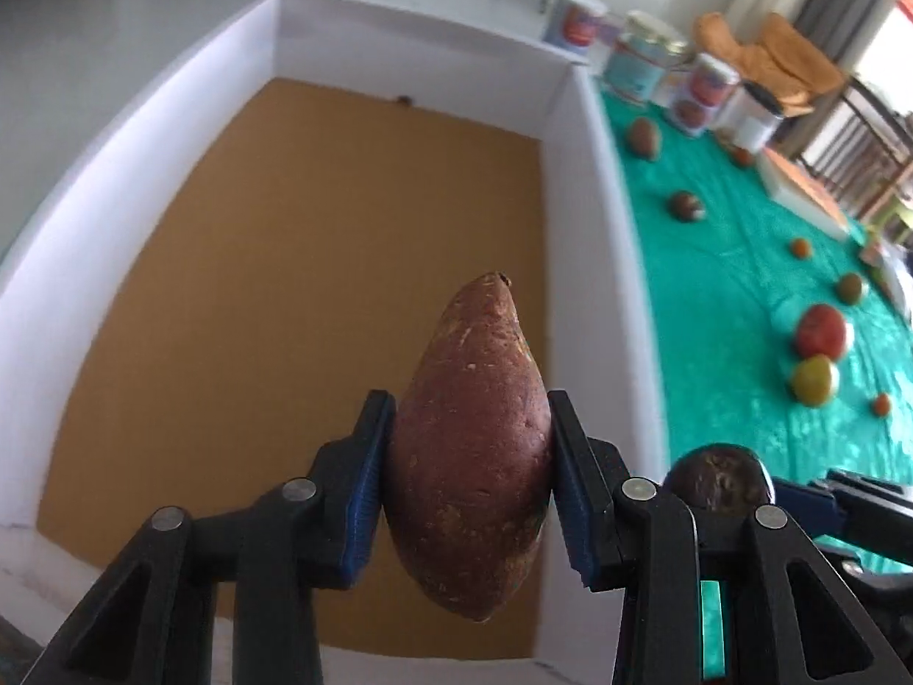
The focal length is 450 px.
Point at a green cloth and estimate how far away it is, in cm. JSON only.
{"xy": [751, 271], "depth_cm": 43.9}
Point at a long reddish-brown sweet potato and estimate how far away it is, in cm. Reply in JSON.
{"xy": [471, 447], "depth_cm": 9.0}
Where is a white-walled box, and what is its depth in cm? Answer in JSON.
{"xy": [589, 212], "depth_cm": 28.4}
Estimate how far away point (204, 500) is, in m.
0.187
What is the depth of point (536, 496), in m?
0.091
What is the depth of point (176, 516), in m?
0.069
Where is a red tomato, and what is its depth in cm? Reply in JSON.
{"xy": [822, 331], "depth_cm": 34.7}
